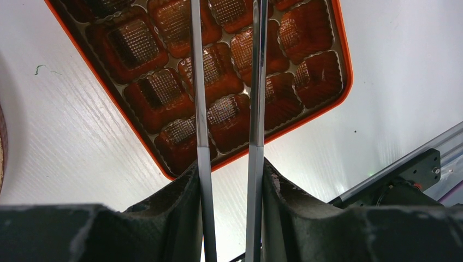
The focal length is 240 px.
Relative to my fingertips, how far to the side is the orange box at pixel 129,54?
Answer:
0.076 meters left
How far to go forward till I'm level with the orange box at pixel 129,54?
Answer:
0.076 meters
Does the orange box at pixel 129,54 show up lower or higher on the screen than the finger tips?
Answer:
higher
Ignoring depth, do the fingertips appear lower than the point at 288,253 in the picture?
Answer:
no
